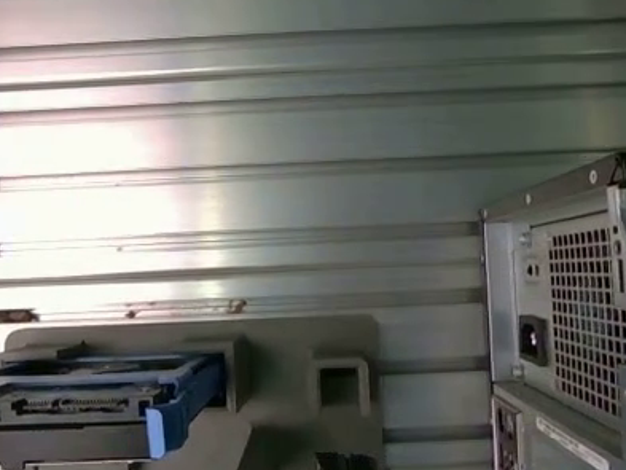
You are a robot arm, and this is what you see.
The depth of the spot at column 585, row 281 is 26.8 cm.
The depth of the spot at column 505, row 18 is 38.3 cm.
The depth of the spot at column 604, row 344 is 25.1 cm.
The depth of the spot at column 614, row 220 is 20.9 cm.
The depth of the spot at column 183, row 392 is 23.8 cm.
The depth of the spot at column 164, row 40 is 38.2 cm.
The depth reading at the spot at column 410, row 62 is 38.1 cm.
